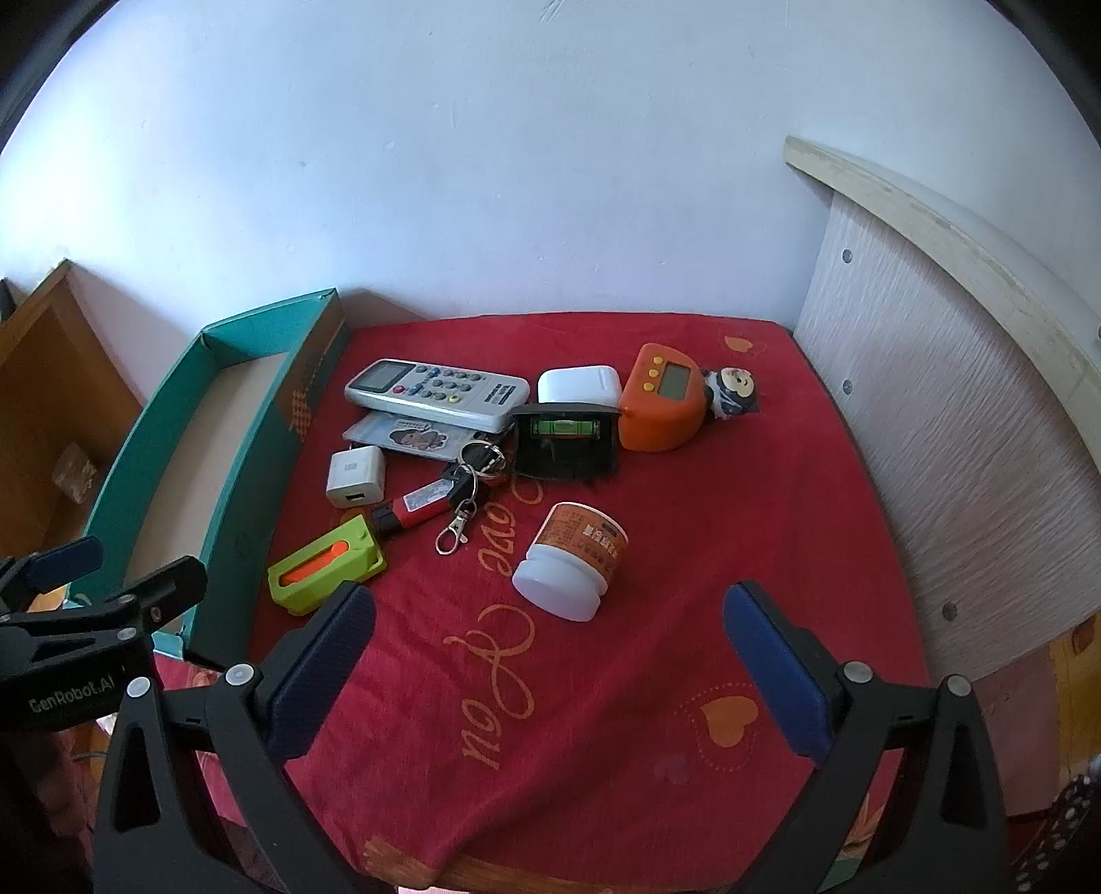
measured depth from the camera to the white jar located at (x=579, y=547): 0.167 m
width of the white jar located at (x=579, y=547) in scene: 0.035 m
